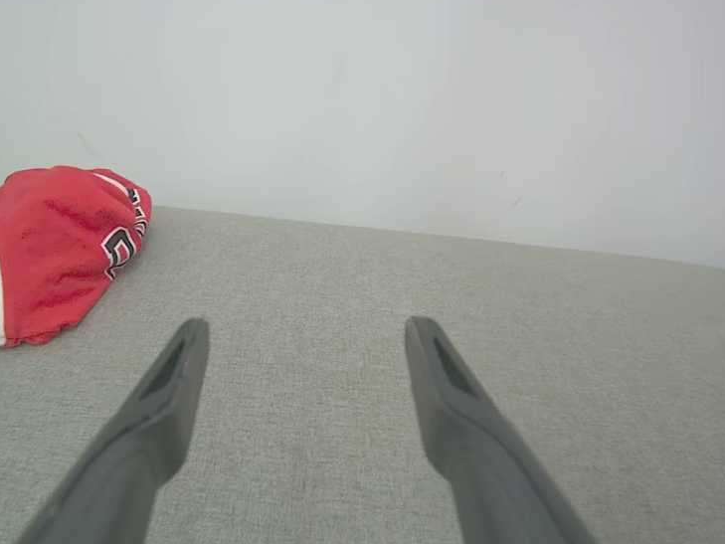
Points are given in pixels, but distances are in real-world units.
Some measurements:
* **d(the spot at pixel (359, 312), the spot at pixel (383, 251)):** 11.8 centimeters
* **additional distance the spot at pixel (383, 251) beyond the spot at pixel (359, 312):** 10.6 centimeters
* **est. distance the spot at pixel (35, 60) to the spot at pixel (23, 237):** 40.5 centimeters
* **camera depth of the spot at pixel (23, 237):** 28.2 centimeters
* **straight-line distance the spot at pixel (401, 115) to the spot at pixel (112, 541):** 62.8 centimeters
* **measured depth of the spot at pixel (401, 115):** 63.6 centimeters
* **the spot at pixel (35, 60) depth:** 55.6 centimeters
